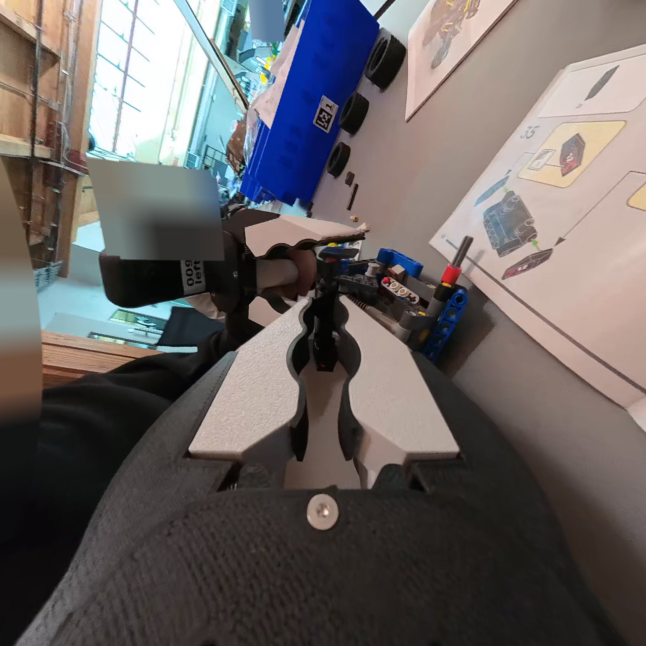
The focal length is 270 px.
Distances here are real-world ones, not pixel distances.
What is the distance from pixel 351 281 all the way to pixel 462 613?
0.122 metres

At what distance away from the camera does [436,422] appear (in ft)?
0.231

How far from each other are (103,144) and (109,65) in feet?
3.602

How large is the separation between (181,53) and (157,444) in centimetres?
673.6

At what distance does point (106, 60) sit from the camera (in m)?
4.083

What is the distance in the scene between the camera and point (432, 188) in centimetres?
20.8

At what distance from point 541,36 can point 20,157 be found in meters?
5.648

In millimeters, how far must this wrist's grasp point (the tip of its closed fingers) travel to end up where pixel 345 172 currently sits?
299

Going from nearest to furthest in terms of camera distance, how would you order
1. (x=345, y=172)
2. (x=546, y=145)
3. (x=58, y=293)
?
(x=546, y=145) < (x=345, y=172) < (x=58, y=293)

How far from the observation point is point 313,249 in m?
0.279

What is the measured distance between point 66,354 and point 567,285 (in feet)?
3.383

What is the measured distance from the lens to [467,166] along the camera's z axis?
0.597ft

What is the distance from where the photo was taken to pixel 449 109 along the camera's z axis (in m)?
0.215

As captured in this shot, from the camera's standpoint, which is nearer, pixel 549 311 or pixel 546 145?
pixel 549 311

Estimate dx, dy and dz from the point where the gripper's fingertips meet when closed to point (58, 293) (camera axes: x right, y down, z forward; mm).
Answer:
(-3916, -426, 3858)

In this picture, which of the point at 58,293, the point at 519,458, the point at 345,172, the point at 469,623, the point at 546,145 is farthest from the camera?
the point at 58,293

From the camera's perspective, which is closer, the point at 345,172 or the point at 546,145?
the point at 546,145

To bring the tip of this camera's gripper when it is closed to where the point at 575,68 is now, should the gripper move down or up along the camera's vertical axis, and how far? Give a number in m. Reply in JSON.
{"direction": "up", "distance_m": 0.110}

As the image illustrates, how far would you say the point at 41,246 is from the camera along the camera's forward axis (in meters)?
4.122

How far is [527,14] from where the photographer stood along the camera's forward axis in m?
0.171

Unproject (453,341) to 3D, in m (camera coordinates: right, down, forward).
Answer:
(0.075, 0.011, 0.157)

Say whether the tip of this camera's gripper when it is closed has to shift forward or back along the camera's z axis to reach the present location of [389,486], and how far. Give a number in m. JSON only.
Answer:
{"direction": "back", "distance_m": 0.096}

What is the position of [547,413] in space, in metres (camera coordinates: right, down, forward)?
(0.091, 0.037, 0.110)

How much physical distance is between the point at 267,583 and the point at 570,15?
27.0cm

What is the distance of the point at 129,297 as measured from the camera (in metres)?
0.192

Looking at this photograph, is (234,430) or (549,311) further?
(549,311)

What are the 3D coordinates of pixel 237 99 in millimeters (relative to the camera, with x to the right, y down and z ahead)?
(-340, -891, 1080)
